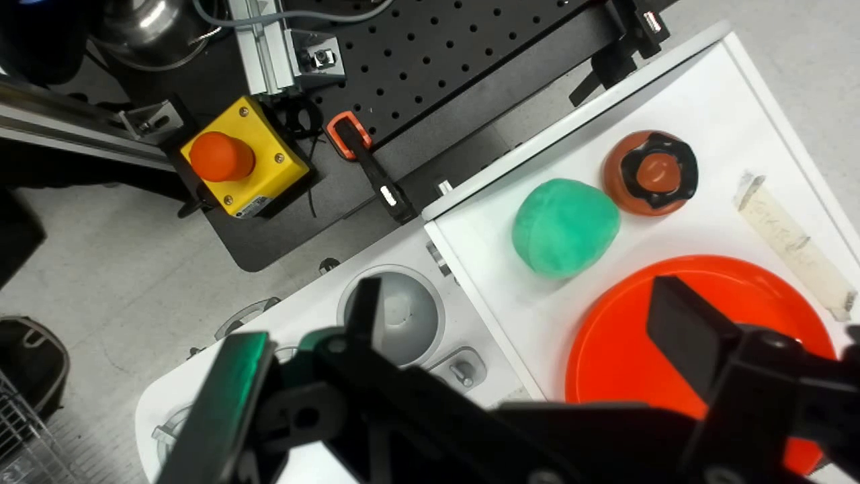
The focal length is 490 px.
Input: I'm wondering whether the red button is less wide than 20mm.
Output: No.
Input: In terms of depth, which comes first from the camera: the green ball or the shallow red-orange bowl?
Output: green ball
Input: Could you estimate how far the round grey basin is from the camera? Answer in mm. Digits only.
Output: 777
